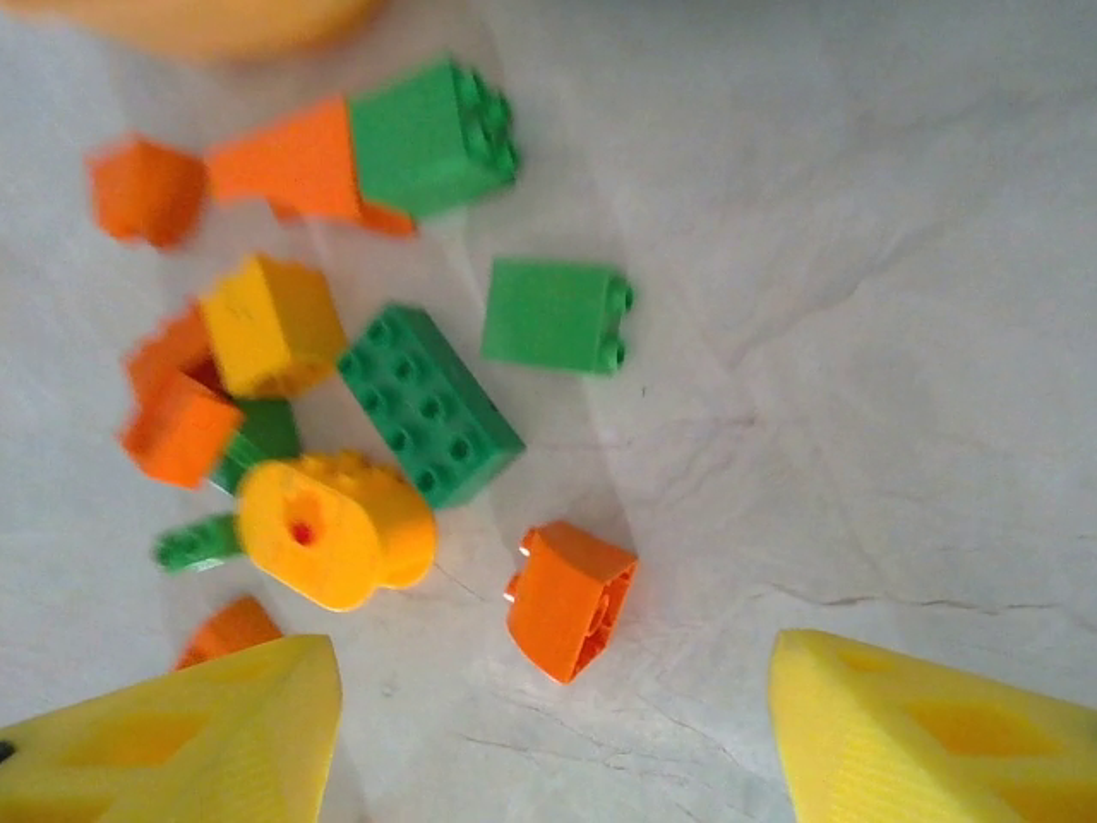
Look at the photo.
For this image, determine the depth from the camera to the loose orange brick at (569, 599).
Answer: Approximately 18.1 centimeters.
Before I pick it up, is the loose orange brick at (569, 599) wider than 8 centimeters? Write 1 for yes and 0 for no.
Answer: 0
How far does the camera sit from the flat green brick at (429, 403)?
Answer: 21.0 centimeters.
